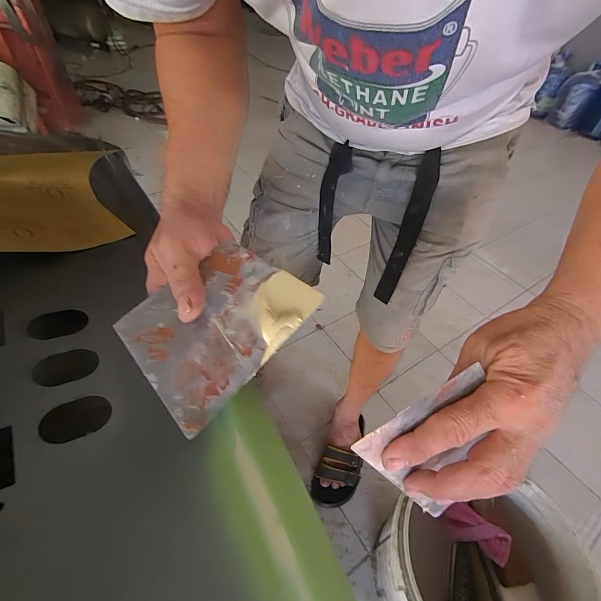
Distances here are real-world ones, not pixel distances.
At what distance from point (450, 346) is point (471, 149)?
892 millimetres

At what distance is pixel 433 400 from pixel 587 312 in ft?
0.415

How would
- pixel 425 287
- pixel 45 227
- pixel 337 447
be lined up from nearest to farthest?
pixel 45 227 → pixel 425 287 → pixel 337 447

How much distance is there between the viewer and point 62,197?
18.66 inches

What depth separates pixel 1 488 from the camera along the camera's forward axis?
0.241 metres

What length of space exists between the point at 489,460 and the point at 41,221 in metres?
0.550

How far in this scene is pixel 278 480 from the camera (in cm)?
28.1

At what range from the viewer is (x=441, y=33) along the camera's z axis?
20.3 centimetres

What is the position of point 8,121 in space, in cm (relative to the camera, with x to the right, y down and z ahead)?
(-126.1, -77.0, 144.3)

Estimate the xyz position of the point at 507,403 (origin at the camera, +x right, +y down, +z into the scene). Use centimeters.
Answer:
(13.0, 6.5, 19.9)

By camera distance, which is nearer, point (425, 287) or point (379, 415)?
point (425, 287)

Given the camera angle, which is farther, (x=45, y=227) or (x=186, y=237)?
(x=45, y=227)

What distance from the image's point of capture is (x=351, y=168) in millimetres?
485

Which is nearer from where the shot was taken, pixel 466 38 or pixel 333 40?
pixel 466 38

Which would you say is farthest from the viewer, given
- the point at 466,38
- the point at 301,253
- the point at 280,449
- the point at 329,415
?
the point at 329,415

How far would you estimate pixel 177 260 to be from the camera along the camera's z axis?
0.801 feet

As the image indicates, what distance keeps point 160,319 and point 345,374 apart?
2.907 feet

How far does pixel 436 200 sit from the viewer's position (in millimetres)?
461

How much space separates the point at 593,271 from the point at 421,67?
19.0 centimetres

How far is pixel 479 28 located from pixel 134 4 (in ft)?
0.940

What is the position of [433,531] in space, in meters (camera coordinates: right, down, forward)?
(0.241, 0.419, 0.576)

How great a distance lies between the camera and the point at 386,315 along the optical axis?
0.567 m

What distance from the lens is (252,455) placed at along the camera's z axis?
0.280 metres
